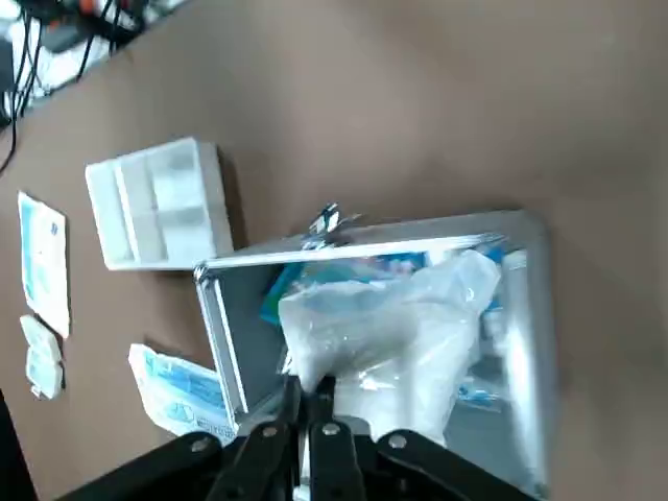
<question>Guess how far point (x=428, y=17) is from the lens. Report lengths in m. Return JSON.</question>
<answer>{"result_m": 0.312}</answer>
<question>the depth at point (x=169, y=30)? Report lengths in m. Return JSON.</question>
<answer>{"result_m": 0.459}</answer>
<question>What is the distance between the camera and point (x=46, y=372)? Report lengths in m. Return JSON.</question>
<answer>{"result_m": 0.817}</answer>
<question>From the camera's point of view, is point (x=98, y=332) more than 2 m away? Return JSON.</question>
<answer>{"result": false}</answer>
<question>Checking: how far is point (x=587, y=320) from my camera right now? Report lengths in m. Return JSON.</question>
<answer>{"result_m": 0.299}</answer>
